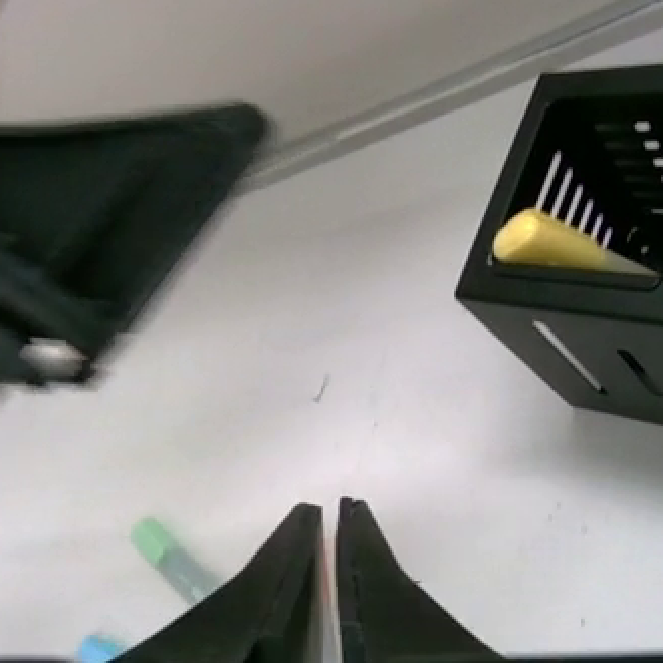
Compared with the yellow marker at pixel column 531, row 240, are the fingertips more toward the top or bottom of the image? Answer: bottom
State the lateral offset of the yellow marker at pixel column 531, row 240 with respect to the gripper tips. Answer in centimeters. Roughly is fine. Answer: 7 cm right
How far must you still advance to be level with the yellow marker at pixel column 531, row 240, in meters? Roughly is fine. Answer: 0.16 m
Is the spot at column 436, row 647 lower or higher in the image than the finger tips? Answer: lower
